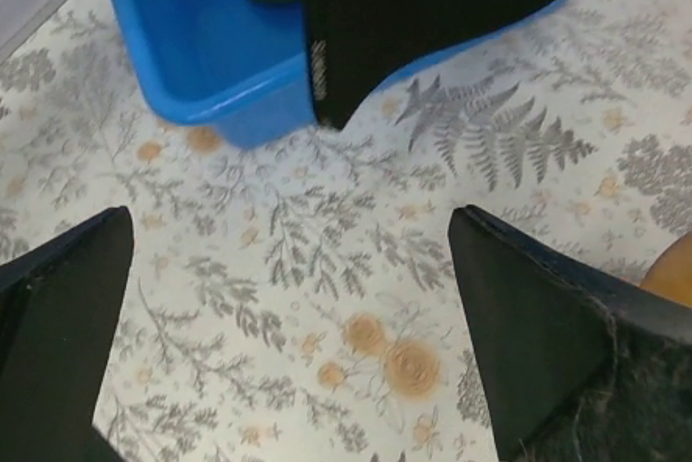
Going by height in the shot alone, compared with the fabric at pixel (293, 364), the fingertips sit higher.
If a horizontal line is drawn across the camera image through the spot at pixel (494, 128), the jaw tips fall below it.
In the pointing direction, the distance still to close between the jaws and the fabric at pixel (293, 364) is 0.085m.
